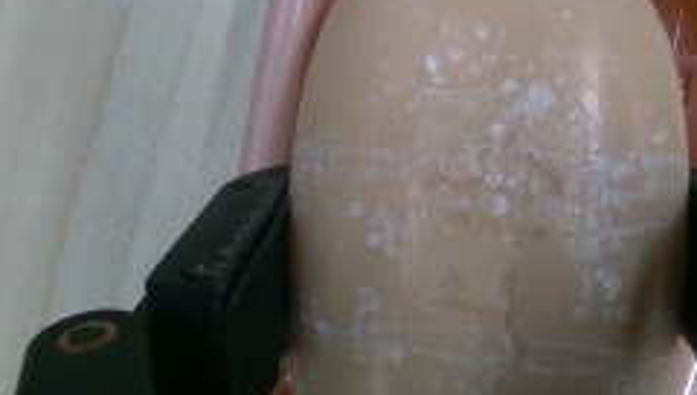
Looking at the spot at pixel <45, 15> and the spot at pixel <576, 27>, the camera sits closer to the spot at pixel <576, 27>.
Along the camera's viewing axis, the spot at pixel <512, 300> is 7.4 centimeters out.
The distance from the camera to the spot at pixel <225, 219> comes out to 8.1 centimeters.
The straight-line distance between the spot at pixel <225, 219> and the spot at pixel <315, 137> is 1.5 centimeters.
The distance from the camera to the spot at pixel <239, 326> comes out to 7.2 centimeters.
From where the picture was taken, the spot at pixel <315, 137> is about 8.3 centimeters away.
